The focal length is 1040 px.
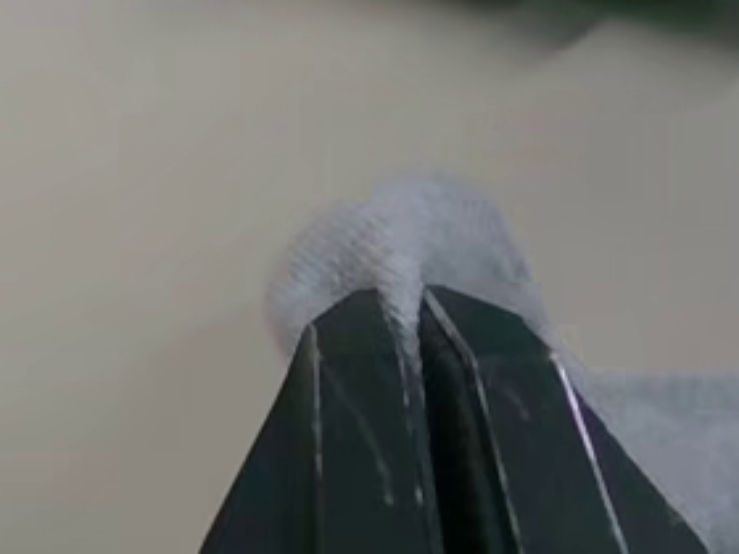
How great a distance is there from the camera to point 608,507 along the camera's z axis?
0.218 ft

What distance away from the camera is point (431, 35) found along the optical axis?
27.9 centimetres

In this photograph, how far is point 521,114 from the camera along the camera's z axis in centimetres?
25.4

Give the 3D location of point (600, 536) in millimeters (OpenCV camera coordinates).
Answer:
(14, 16, 65)

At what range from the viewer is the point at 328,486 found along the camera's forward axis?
0.07 metres

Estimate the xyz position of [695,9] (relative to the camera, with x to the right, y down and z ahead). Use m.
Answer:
(0.093, -0.077, 0.303)

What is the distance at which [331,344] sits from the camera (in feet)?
0.26

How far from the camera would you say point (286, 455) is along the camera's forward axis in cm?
7.0

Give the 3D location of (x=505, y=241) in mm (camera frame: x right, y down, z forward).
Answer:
(15, -4, 116)

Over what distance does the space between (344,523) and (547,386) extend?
0.064 feet

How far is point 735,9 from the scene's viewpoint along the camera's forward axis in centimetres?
30.5

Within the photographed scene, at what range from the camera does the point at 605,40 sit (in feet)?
0.93

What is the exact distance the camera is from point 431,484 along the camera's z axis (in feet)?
0.22

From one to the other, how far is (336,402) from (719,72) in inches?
9.24

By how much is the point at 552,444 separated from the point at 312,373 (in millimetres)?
17
